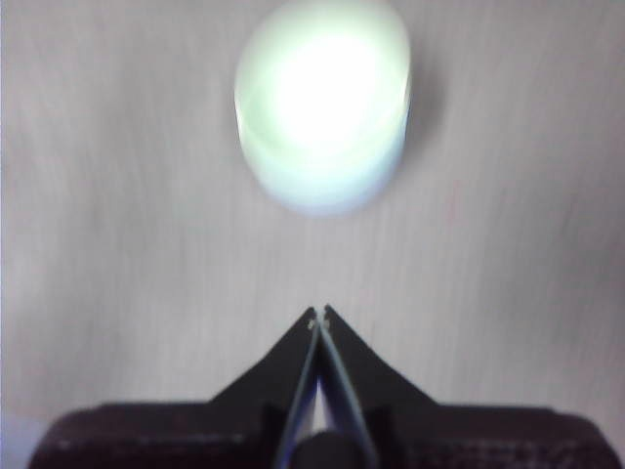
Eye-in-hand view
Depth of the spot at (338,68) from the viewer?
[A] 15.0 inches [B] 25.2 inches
[A]
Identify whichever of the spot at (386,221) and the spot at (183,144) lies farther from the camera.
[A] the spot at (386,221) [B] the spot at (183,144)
[B]
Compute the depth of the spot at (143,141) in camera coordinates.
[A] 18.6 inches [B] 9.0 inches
[A]
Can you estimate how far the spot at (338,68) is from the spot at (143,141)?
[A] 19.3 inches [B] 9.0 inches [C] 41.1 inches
[B]
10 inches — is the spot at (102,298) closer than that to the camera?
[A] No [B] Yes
[A]
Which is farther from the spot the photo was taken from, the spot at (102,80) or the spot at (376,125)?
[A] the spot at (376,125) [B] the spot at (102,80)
[B]
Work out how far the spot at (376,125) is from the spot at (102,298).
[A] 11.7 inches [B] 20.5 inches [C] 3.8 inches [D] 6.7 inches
[A]
